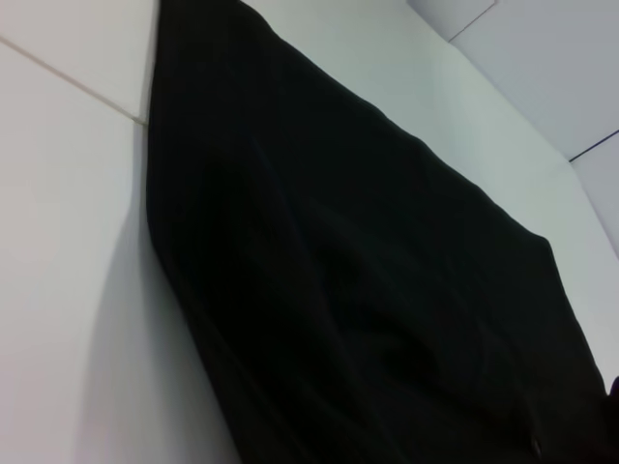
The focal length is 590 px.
**What depth would a depth sensor at the camera report for the surface at (357,311)?**
13.1 inches.

**Depth-wise, which is further back, the surface at (241,438) or the surface at (347,182)?**
The surface at (347,182).

**How much distance separates the camera from the surface at (477,190)?**
23.4 inches.

**Distance of the surface at (477,190) relative to the surface at (241,438)?**
16.9 inches.

**Is the surface at (190,345) or the surface at (290,76) the nearer one?**
The surface at (190,345).

